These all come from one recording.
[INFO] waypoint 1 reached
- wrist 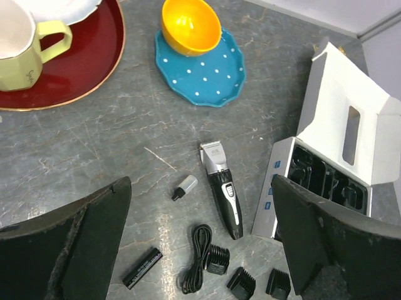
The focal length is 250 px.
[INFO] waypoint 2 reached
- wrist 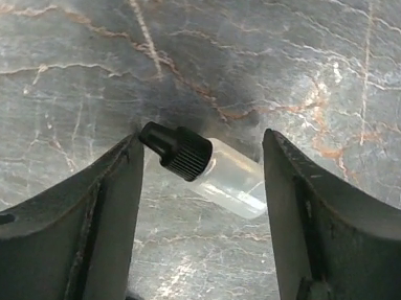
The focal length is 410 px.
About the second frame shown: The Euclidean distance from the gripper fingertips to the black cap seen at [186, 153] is 0.01 m.
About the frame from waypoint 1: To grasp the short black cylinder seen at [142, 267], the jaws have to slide left.
